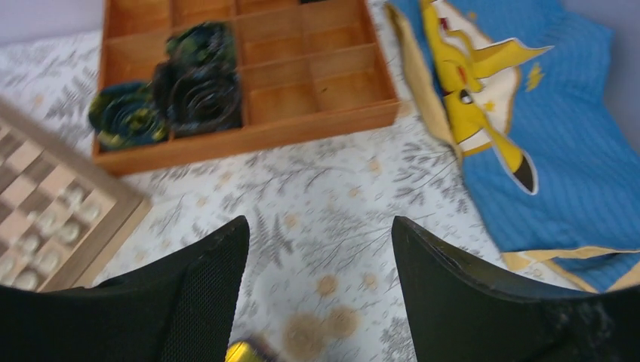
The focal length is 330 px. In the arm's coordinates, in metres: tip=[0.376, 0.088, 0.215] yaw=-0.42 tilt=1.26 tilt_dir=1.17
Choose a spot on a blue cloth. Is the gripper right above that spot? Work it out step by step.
Blue cloth: pixel (543, 136)
Where the gripper would land: (334, 276)
Error right in the image: about 0.250 m
Error up in the image: about 0.159 m
Image right, in the arm's axes = (cos(yaw), sin(yaw)) = (cos(-0.42), sin(-0.42)) = (0.913, -0.408)
Image up, in the arm's axes = (-sin(yaw), cos(yaw)) = (0.408, 0.913)
Move = error right * image right + error up * image up = 0.250 * (0.913, -0.408) + 0.159 * (0.408, 0.913) = (0.293, 0.043) m
Target = tip + move = (0.376, 0.088) + (0.293, 0.043) = (0.669, 0.131) m
Distance to move = sqrt(0.293^2 + 0.043^2) = 0.296 m
Lined up (within 0.02 m)? 0.296 >= 0.02, so no
